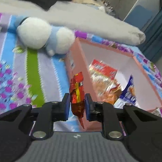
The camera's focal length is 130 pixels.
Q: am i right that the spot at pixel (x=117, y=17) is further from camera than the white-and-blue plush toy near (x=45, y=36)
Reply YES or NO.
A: YES
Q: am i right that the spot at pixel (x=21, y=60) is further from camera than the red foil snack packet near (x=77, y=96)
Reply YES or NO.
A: YES
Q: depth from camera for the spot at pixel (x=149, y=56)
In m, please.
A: ~2.336 m
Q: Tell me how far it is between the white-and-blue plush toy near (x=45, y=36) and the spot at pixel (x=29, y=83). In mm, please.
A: ~189 mm
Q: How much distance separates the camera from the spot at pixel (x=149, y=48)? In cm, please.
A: ~228.8 cm
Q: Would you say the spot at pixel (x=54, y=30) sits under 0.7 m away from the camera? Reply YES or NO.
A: YES
